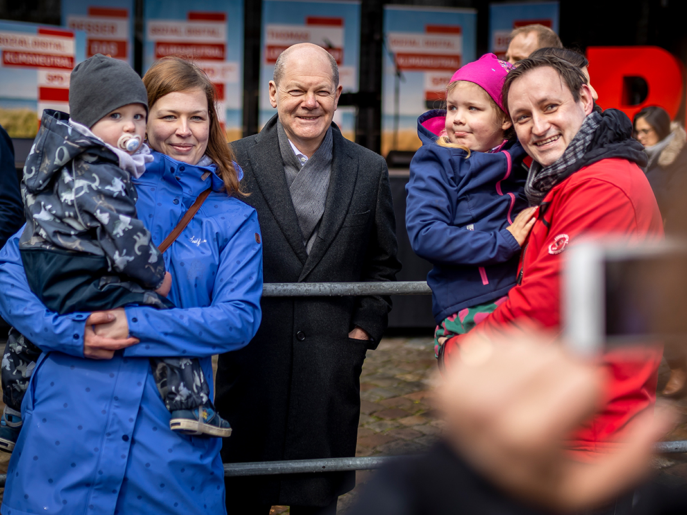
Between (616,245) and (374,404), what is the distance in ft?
15.7

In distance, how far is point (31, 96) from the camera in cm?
924

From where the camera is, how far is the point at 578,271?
502 millimetres

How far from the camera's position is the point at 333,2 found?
10.5m

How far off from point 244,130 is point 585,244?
10710mm

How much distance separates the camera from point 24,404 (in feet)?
6.34

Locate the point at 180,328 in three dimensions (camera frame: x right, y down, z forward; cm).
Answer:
(-46, 20, 191)

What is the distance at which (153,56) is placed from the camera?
1030cm

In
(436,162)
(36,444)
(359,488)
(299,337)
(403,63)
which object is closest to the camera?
(359,488)

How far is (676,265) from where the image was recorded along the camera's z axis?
0.58 m

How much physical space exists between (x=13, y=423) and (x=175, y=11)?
9351 millimetres

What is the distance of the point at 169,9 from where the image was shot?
33.6ft

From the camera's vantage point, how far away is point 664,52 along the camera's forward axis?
9717mm

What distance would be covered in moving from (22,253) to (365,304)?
4.54ft

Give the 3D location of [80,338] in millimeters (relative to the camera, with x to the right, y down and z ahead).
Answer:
(-710, 218, 1820)

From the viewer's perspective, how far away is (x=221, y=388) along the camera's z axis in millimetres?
2687

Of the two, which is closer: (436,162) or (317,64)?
(436,162)

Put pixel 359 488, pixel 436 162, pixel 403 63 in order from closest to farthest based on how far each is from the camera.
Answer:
pixel 359 488
pixel 436 162
pixel 403 63

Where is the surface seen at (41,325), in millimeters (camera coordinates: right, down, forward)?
(-813, 183, 1815)

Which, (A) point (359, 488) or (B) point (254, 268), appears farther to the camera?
(B) point (254, 268)

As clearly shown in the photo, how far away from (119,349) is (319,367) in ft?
3.19

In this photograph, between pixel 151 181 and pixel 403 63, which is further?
pixel 403 63

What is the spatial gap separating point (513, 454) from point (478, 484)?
7 cm
